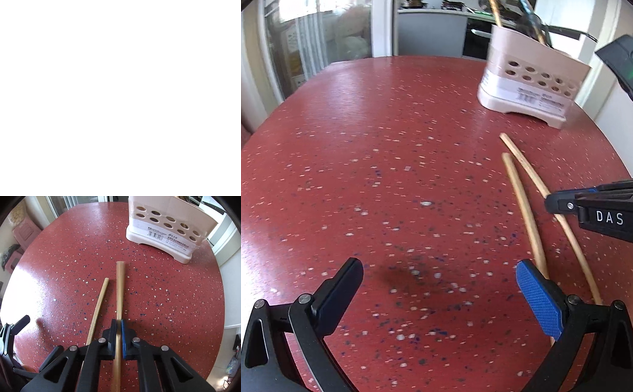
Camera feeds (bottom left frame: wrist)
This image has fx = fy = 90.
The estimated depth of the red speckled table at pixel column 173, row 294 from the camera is 132 millimetres.
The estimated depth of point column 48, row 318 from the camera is 128 millimetres.
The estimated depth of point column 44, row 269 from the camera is 158 millimetres.
